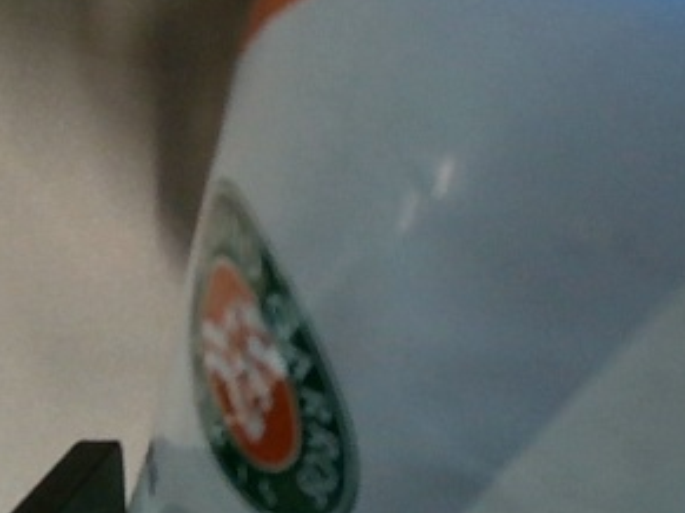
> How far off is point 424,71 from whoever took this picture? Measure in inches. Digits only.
3.5
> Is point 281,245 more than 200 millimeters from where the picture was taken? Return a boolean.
False
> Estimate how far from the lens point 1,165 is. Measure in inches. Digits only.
6.1
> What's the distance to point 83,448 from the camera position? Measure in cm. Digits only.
15.4
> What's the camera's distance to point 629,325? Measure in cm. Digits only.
9.4
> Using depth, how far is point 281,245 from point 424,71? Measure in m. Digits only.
0.025
